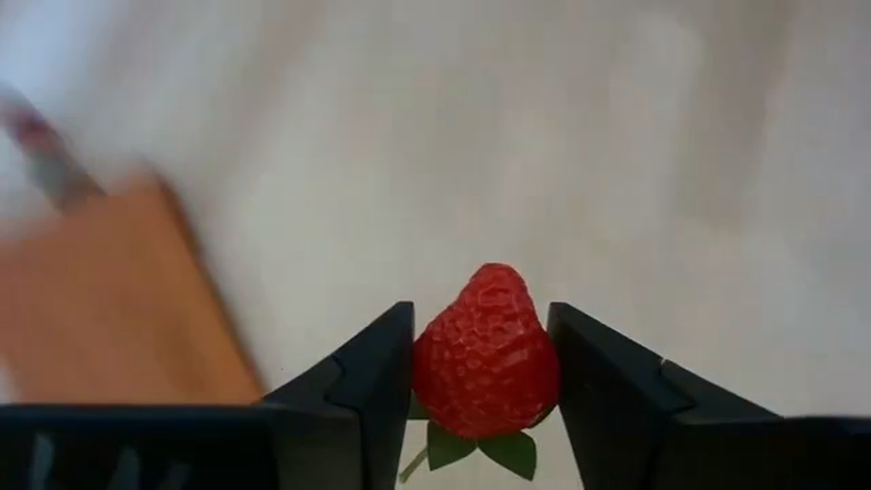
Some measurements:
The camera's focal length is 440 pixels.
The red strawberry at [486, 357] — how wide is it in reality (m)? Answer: I'd estimate 0.03 m.
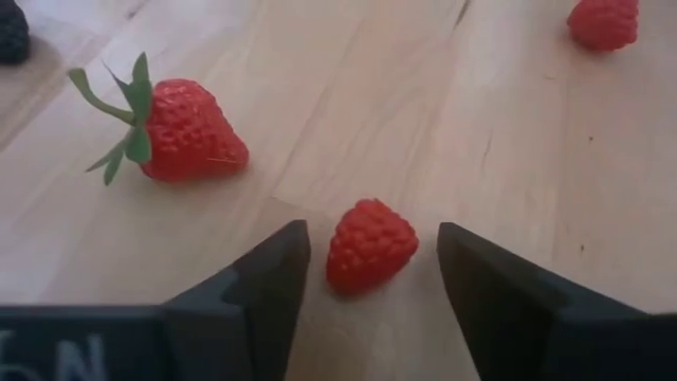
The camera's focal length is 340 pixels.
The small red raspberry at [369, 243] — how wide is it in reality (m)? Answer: I'd estimate 0.03 m.
